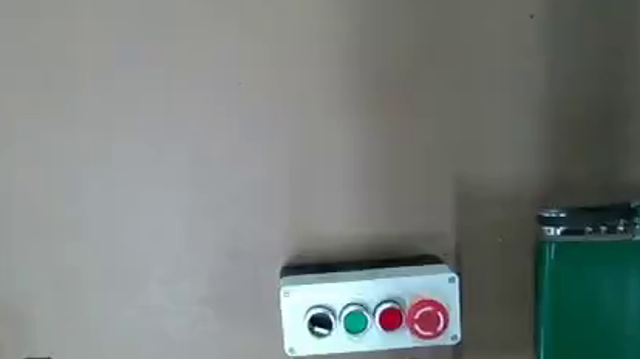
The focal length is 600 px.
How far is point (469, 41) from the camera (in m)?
0.602
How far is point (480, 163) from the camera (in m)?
0.618
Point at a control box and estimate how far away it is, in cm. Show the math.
Location: (371, 308)
Edges: (280, 309), (461, 297)
Span in pixels = sqrt((461 - 280)**2 + (309 - 297)**2) = 181 px
Actual span ~ 17.2 cm
Distance = focal length * actual span / span in pixels = 600 * 17.2 / 181 = 57.0 cm
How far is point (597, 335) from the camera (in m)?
0.574
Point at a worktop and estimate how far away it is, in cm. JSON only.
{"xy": [235, 28], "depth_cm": 60.7}
